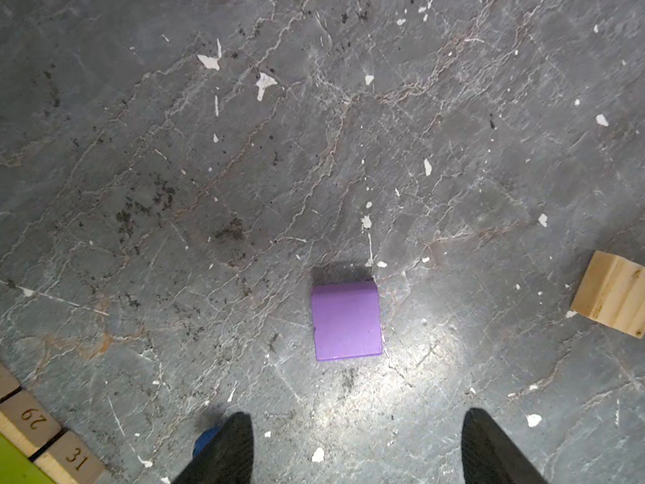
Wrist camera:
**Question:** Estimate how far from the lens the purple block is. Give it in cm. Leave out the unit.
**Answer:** 15.0

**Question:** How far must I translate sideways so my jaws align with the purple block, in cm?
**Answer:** left: 0.5

